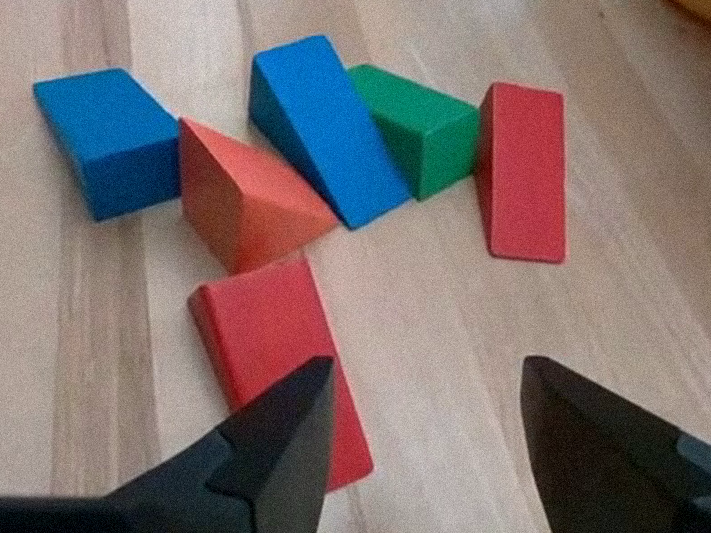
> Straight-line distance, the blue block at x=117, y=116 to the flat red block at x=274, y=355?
Around 8.8 centimeters.
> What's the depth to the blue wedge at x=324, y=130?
About 19.4 centimeters.
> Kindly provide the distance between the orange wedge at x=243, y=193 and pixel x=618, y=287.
Just about 13.8 centimeters.
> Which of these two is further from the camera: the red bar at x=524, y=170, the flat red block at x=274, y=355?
I think the red bar.
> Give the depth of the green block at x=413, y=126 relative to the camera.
19.4 centimeters.
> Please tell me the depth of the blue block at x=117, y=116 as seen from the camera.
Roughly 17.5 centimeters from the viewpoint.
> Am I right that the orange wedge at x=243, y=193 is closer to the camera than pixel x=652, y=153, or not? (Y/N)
Y
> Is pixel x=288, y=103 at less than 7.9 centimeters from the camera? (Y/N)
N
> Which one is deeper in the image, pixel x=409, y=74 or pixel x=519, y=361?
Pixel x=409, y=74 is the farther one.
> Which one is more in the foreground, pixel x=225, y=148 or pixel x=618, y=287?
Pixel x=225, y=148 is closer.
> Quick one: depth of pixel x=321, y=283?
17.9 centimeters.
